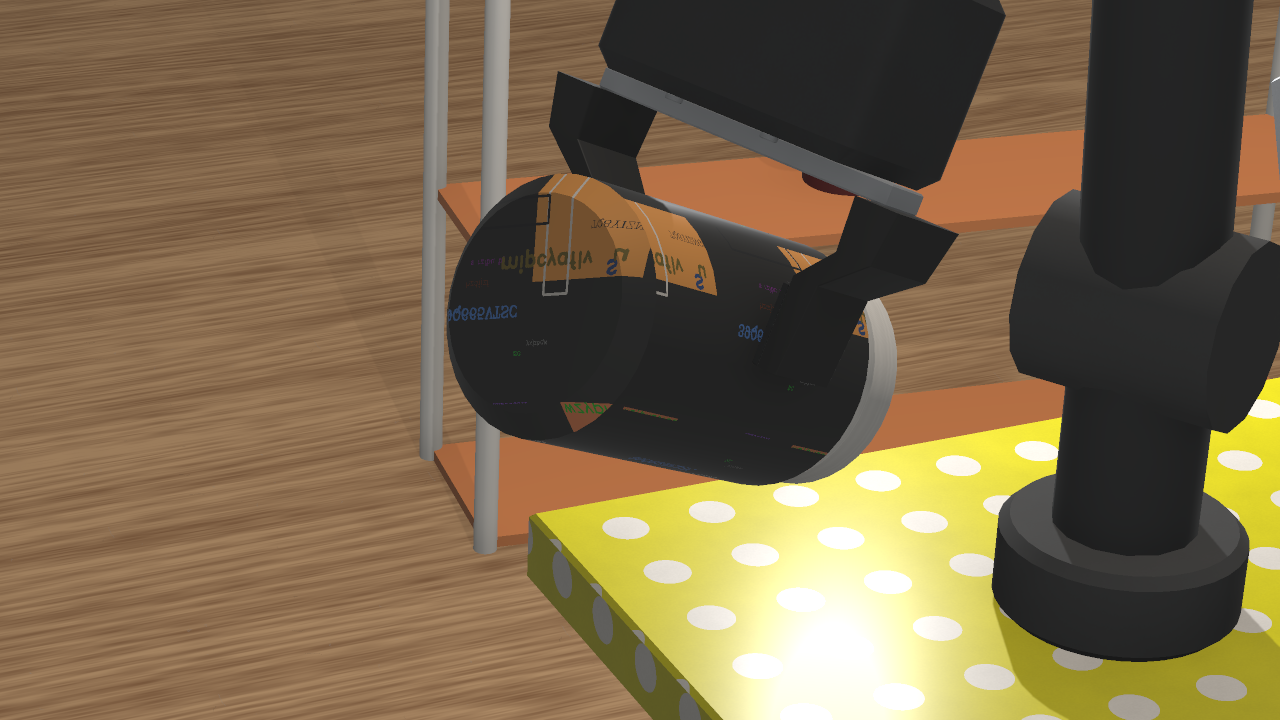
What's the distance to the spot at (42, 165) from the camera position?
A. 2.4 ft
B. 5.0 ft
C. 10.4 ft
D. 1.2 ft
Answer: C. 10.4 ft
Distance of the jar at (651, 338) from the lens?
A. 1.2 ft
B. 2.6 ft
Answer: B. 2.6 ft
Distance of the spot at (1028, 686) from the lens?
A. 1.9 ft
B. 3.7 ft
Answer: B. 3.7 ft
